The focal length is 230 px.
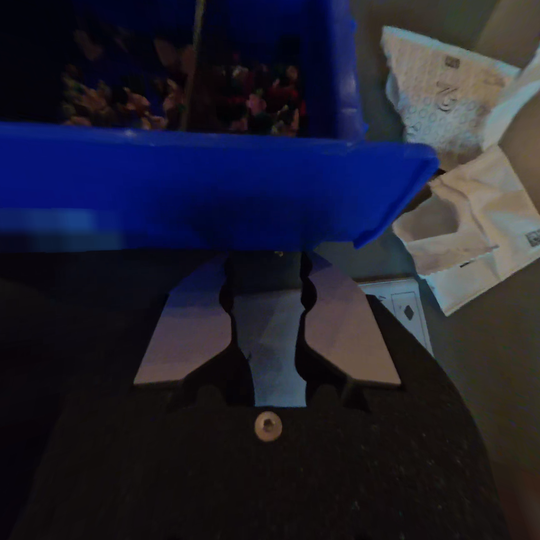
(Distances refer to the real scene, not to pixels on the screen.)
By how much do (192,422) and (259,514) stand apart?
0.02 m

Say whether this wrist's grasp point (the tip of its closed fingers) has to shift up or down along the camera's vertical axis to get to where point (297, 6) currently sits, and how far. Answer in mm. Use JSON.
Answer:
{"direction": "up", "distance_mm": 179}

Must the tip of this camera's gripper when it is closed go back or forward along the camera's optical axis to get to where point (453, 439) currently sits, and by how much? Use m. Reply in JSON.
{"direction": "back", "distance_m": 0.093}

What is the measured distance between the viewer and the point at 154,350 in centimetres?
7.0

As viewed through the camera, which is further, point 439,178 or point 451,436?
point 439,178

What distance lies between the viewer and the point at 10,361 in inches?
5.22

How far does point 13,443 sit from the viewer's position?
0.402ft

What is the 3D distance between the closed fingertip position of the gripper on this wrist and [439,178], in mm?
136

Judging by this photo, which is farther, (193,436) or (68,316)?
(68,316)

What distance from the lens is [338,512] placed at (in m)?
0.04

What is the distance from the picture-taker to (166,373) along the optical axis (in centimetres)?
6.4

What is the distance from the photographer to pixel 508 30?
0.21m

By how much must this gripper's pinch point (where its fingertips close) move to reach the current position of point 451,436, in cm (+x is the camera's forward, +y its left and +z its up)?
(-9.2, -4.2, -4.8)

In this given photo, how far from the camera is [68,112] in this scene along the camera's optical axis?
0.16 m

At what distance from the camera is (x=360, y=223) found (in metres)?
0.09

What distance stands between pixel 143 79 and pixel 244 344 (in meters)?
0.20

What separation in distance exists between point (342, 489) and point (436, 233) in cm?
16.7

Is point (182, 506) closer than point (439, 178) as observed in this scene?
Yes

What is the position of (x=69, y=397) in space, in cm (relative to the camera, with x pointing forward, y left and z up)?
(13.1, 11.6, -7.4)

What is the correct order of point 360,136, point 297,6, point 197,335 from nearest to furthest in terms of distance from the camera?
point 197,335 → point 360,136 → point 297,6

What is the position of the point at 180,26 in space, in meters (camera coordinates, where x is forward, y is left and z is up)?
(0.172, 0.068, 0.185)

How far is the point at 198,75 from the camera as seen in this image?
0.12 metres

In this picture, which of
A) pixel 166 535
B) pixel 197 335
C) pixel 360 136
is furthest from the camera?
pixel 360 136

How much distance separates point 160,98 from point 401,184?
0.596 feet

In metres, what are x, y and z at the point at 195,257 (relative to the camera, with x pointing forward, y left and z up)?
(0.153, 0.050, 0.008)

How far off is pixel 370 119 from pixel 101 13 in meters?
0.22
